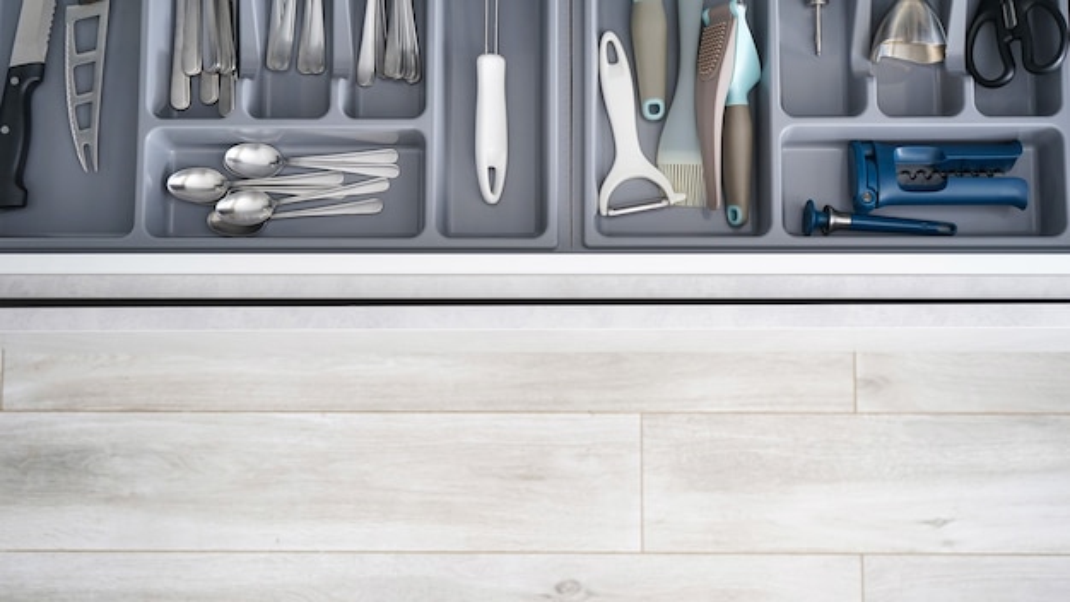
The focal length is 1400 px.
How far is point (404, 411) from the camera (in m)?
1.180
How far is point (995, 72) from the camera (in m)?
1.102
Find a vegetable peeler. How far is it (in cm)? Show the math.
Pixel: (626, 134)
Edge pixels: (607, 31), (640, 211)
Size in the image = sqrt((640 - 607)**2 + (211 - 31)**2) = 183 px
True size ~ 14.2 cm
Depth = focal length * true size / size in the image = 1400 * 14.2 / 183 = 108.6 cm
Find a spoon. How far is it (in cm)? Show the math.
Pixel: (221, 185)
Edge pixels: (168, 185), (344, 180)
Size in the image = sqrt((344 - 168)**2 + (185 - 180)**2) = 176 px
True size ~ 13.6 cm
Depth = focal length * true size / size in the image = 1400 * 13.6 / 176 = 108.2 cm
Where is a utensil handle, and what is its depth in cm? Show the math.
Pixel: (491, 127)
Edge pixels: (491, 55), (493, 204)
Size in the image = sqrt((493 - 491)**2 + (204 - 55)**2) = 149 px
True size ~ 11.5 cm
Depth = focal length * true size / size in the image = 1400 * 11.5 / 149 = 108.1 cm
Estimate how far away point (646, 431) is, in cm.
117.7
